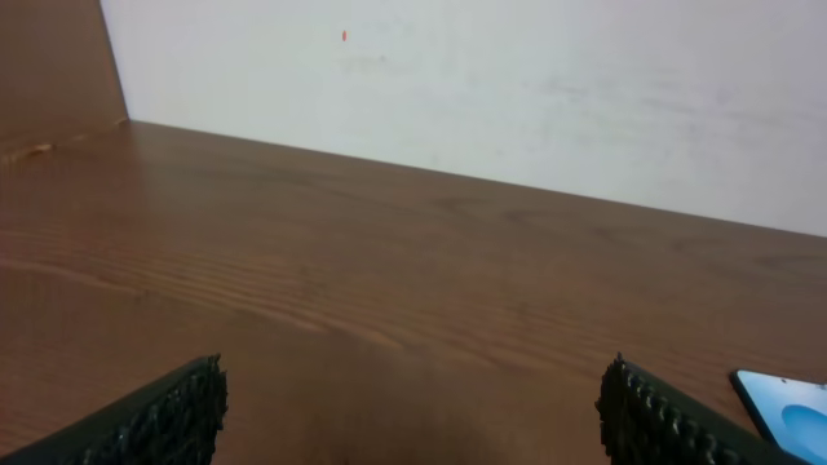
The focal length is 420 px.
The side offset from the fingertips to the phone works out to 27.3cm right.
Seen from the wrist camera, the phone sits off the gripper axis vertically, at 17.6cm down.
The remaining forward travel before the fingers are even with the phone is 15.1cm.
